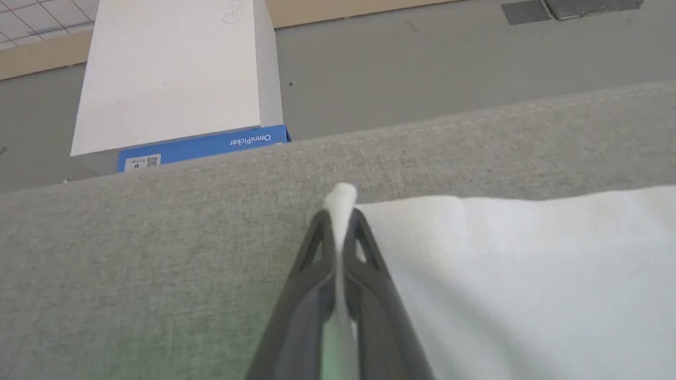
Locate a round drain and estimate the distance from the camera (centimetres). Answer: Not in frame.
Where in the image can you see the grey floor? Answer: [439, 63]
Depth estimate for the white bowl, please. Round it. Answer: No white bowl in this image.
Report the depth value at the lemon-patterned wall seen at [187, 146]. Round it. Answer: No lemon-patterned wall visible.
